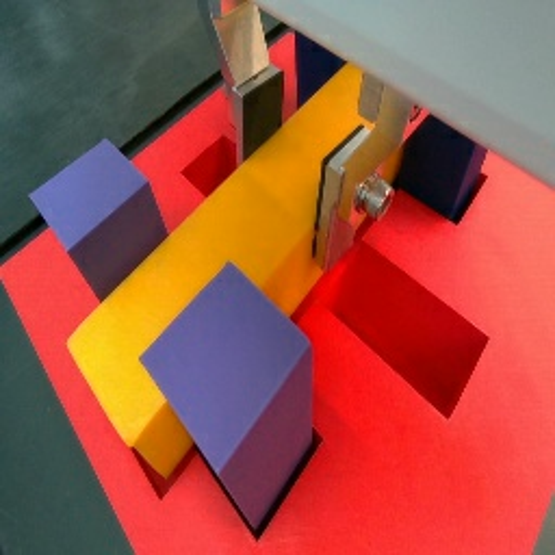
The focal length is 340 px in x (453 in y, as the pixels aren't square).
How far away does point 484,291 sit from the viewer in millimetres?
143

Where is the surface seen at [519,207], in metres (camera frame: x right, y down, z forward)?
(0.120, -0.026, 0.162)

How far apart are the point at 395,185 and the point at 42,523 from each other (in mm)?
222

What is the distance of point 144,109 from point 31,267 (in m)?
0.171

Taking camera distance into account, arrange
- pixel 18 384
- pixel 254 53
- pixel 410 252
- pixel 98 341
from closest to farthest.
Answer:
pixel 98 341, pixel 254 53, pixel 410 252, pixel 18 384

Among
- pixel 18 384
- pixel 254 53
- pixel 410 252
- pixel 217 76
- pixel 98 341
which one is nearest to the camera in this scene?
pixel 98 341

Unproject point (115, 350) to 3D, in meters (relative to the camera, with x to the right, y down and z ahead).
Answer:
(-0.048, 0.016, 0.106)

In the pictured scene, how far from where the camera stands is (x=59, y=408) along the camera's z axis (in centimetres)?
19.7

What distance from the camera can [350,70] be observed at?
6.29 inches

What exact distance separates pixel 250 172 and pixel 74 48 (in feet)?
0.776

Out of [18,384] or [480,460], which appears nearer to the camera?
[480,460]

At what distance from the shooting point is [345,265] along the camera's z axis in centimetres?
17.0

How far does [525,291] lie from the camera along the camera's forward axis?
0.465 feet

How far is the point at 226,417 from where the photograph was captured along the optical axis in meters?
0.072

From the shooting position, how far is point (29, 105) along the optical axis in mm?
263

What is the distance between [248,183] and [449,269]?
0.093 metres

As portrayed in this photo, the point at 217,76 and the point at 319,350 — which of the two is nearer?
the point at 319,350

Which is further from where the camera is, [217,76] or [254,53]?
[217,76]

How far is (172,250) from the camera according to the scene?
122mm

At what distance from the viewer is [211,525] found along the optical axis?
11.2 cm

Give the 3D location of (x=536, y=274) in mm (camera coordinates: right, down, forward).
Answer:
(115, -2, 145)

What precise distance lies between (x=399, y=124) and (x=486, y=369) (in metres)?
0.081

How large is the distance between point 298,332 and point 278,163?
0.073 meters
